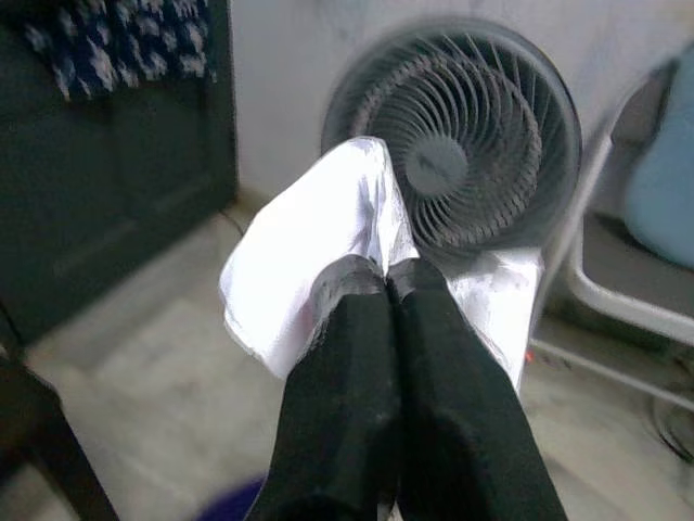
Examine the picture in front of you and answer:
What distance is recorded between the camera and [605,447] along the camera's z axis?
0.918 metres

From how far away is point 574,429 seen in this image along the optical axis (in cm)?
94.3

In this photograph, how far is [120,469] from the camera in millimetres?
818

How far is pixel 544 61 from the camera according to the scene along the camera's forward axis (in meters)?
0.392

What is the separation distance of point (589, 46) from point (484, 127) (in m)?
0.696

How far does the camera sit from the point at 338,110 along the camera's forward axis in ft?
1.500

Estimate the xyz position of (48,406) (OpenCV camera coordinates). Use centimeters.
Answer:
(-31.6, 15.6, 46.4)

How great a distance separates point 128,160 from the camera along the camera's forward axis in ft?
3.445

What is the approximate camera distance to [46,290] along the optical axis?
94.4 cm

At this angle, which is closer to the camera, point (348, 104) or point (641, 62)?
point (348, 104)

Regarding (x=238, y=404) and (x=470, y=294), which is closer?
(x=470, y=294)

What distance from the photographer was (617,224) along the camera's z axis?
3.052ft

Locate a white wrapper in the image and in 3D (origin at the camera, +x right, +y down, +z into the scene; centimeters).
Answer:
(316, 244), at (-0.8, -0.3, 11.1)

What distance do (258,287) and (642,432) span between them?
1137mm

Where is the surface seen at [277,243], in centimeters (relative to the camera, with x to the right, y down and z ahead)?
(-1.8, -0.4, 11.1)

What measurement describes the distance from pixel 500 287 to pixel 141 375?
996 millimetres

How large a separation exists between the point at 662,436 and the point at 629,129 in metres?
0.656
